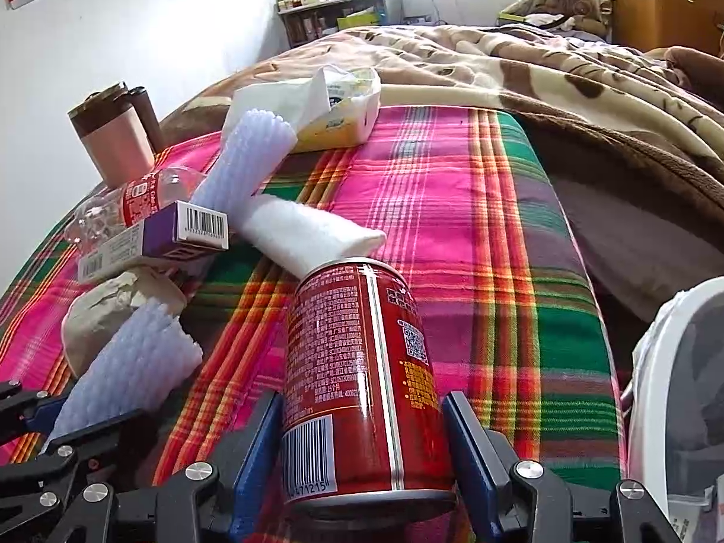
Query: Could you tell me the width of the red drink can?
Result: Around 1.8 inches, I'd say.
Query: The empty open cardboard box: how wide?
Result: I can't find the empty open cardboard box in this picture.
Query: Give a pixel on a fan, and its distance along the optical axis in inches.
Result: I don't see a fan.
